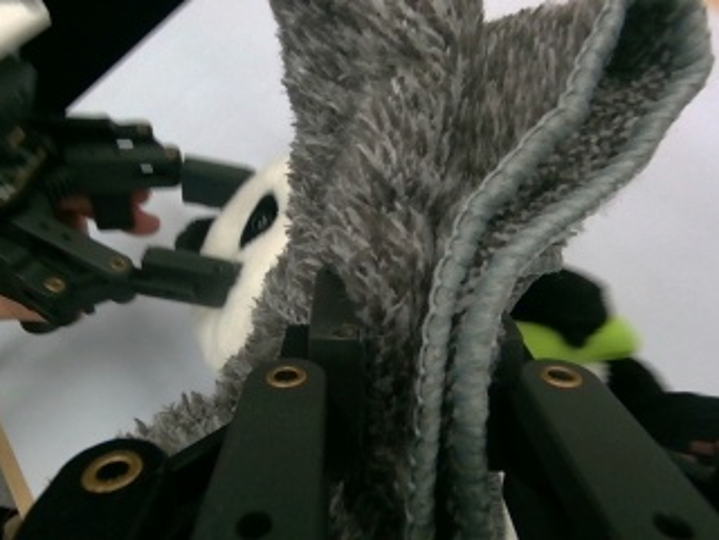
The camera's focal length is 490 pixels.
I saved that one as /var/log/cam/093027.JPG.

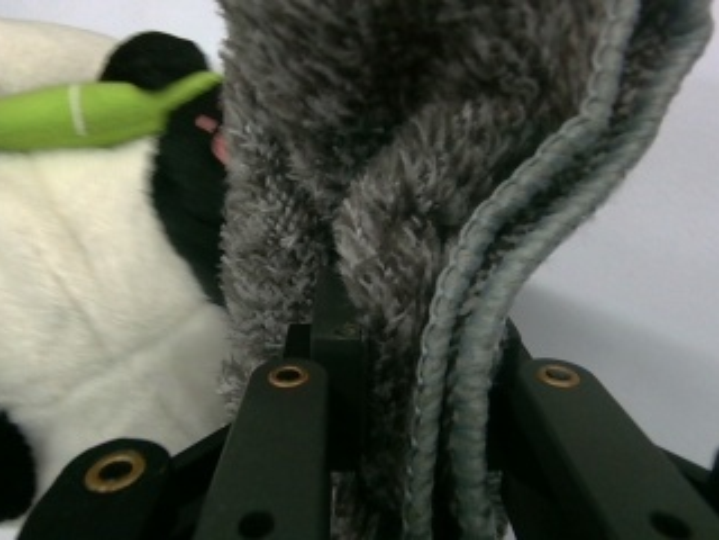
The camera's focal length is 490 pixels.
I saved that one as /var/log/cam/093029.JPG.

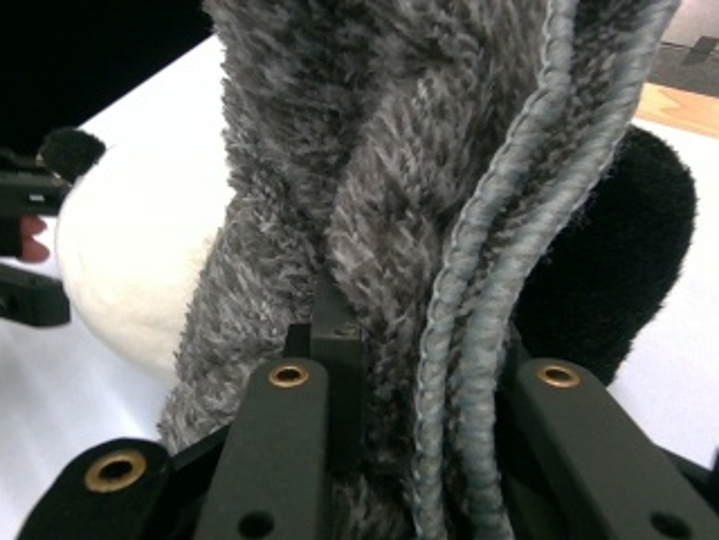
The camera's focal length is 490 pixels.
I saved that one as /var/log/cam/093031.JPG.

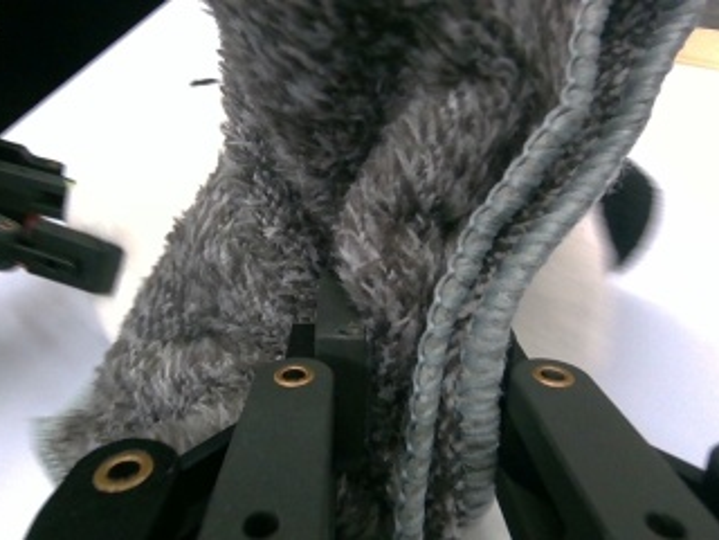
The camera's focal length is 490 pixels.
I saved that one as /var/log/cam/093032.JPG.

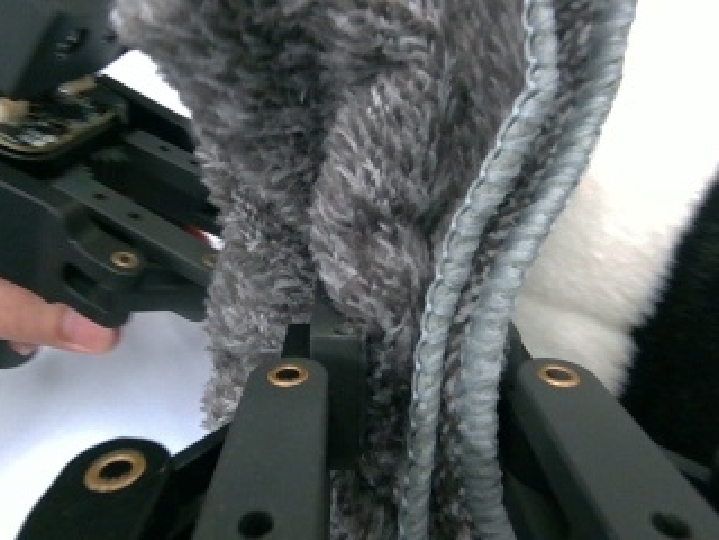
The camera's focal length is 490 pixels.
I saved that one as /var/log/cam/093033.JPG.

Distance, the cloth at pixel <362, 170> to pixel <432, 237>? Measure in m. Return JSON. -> {"result_m": 0.016}
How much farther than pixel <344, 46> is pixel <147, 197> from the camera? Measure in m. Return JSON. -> {"result_m": 0.087}
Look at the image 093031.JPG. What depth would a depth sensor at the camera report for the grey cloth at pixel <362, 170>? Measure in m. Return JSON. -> {"result_m": 0.083}
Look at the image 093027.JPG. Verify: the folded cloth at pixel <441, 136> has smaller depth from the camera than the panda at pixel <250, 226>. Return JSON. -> {"result": true}
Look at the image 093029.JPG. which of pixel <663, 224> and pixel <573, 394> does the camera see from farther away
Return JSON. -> {"result": "pixel <663, 224>"}
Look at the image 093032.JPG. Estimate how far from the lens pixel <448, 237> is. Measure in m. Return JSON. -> {"result_m": 0.082}
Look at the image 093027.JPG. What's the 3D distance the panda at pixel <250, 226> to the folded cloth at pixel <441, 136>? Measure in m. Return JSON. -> {"result_m": 0.147}
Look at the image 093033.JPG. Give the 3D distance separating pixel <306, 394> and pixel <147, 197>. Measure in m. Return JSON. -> {"result_m": 0.123}
